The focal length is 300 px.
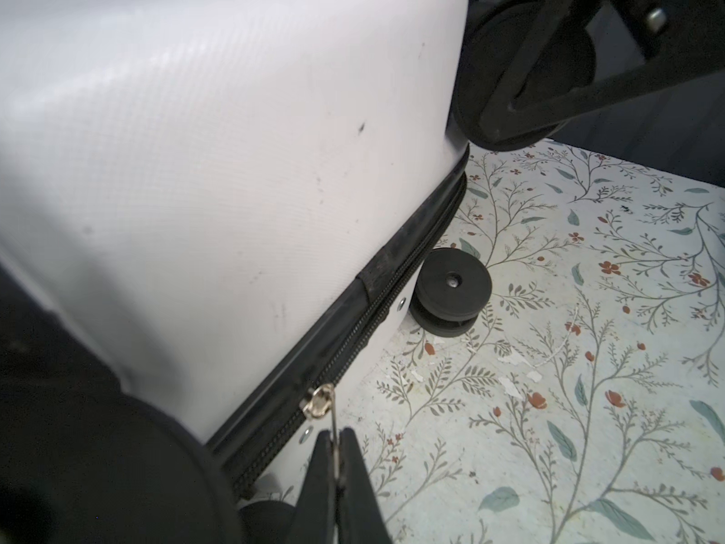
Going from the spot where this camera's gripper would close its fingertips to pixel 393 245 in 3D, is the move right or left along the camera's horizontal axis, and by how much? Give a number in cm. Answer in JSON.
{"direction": "right", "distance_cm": 2.5}

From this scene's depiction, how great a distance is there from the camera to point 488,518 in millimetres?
185

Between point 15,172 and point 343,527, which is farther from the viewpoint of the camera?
point 343,527

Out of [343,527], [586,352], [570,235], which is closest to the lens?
[343,527]

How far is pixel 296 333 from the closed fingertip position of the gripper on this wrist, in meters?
0.040

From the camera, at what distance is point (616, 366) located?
25.9 cm

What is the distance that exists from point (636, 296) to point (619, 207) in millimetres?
147

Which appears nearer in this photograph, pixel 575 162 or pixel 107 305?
pixel 107 305

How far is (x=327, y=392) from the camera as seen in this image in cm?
12.4

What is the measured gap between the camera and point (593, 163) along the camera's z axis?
0.478 m

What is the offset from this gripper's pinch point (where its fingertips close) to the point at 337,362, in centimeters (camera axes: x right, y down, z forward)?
(-0.2, -1.4, 3.8)

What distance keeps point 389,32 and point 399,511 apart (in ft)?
0.719

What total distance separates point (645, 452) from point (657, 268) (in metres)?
0.199

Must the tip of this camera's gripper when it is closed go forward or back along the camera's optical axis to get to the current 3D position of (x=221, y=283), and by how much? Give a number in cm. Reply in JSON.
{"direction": "back", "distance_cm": 1.9}

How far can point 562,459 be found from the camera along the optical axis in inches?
8.28

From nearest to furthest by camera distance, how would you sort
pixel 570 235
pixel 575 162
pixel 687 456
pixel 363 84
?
1. pixel 363 84
2. pixel 687 456
3. pixel 570 235
4. pixel 575 162

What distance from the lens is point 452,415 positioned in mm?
222

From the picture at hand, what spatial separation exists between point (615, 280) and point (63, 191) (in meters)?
0.403

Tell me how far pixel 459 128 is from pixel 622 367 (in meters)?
0.221

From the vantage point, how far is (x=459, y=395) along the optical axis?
232 mm

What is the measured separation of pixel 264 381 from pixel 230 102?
8.5 cm

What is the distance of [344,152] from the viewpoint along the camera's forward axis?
0.318ft

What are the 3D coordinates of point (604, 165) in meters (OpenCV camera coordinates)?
(0.347, -0.145, 0.476)

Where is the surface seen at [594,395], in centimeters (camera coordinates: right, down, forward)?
(16.9, 8.5, 24.1)

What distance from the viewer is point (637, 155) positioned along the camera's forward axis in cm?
52.6

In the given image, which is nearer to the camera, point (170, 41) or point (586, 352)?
point (170, 41)

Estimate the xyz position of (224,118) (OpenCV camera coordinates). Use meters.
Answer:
(-0.028, -0.029, 0.059)
